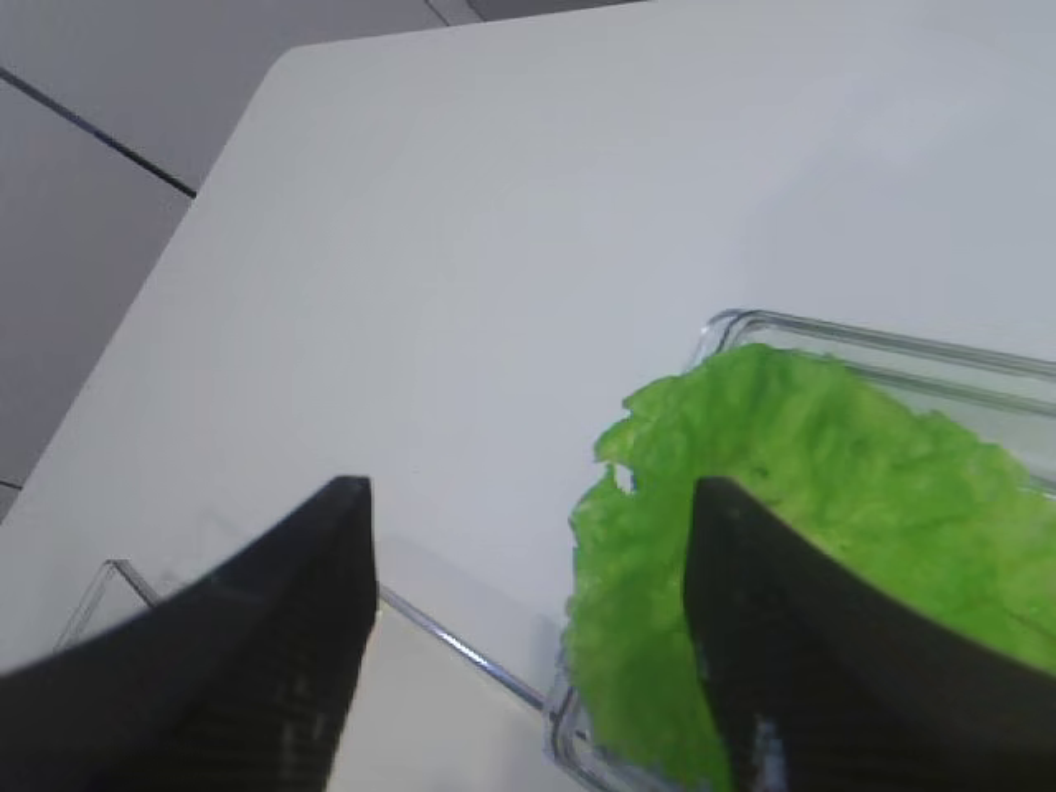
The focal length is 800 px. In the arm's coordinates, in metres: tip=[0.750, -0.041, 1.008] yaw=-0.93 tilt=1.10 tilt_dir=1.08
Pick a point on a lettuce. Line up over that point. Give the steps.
Lettuce: pixel (926, 507)
Spot straight below the gripper: (893, 697)
Offset right in the picture ≈ 0.030 m
Offset up in the picture ≈ 0.039 m
Picture right, in the arm's axes = (cos(yaw), sin(yaw)) = (cos(-0.93), sin(-0.93)) = (0.598, -0.802)
Picture up, in the arm's axes = (-sin(yaw), cos(yaw)) = (0.802, 0.598)
Move = offset right × picture right + offset up × picture up = 0.030 × (0.598, -0.802) + 0.039 × (0.802, 0.598) = (0.049, -0.001) m
Target = tip + move = (0.750, -0.041) + (0.049, -0.001) = (0.799, -0.042) m
Length of the move = √(0.049² + (-0.001)²) = 0.049 m
Lined up already (within 0.02 m)? 0.049 ≥ 0.02, so no
